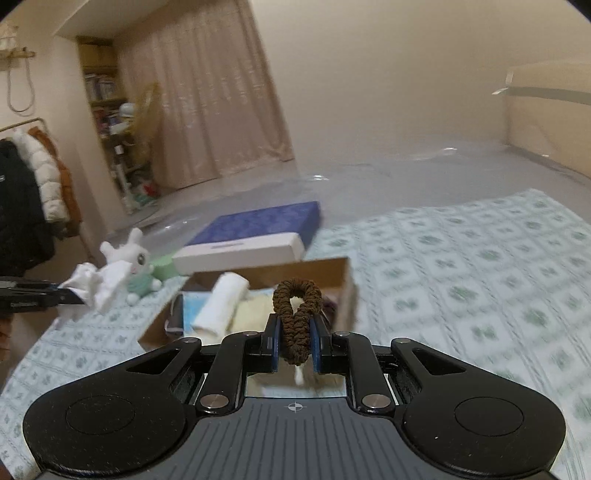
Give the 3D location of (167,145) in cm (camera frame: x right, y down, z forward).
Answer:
(-109.9, -95.7, 208.5)

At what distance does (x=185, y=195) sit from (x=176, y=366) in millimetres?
2091

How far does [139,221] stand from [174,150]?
32.48 inches

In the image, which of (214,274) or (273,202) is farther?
(273,202)

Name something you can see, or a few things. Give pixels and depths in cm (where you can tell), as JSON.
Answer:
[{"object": "plush rabbit", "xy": [133, 259]}, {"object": "yellow towel", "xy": [255, 310], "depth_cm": 41.0}, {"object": "rolled white cloth", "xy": [221, 303], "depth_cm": 43.0}, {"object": "brown hair scrunchie", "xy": [297, 318]}, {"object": "cardboard box", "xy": [332, 270], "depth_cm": 47.5}]

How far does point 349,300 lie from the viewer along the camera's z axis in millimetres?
405

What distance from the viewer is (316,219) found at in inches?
29.74

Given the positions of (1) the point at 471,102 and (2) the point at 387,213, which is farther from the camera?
(1) the point at 471,102

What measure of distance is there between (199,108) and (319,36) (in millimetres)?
1280

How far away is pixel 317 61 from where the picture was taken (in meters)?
1.080

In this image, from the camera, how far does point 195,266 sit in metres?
0.691

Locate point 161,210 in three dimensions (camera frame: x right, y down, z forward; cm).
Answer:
(-91.9, -31.6, 174.7)

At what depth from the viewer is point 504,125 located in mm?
1062

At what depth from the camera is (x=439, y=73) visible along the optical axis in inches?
39.81

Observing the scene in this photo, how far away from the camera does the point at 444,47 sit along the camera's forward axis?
3.049ft

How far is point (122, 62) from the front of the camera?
168.7 cm

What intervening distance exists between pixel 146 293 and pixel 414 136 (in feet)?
4.373

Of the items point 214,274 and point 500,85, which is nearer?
point 214,274
